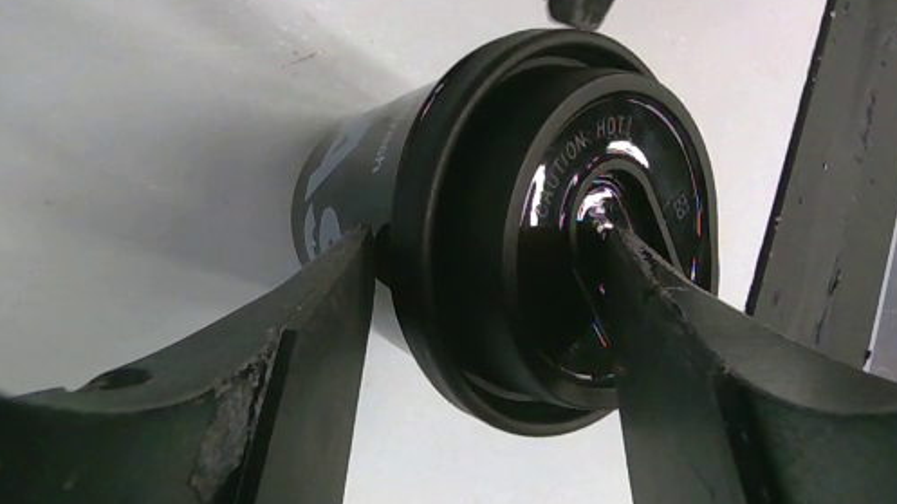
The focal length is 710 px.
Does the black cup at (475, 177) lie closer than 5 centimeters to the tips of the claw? Yes.
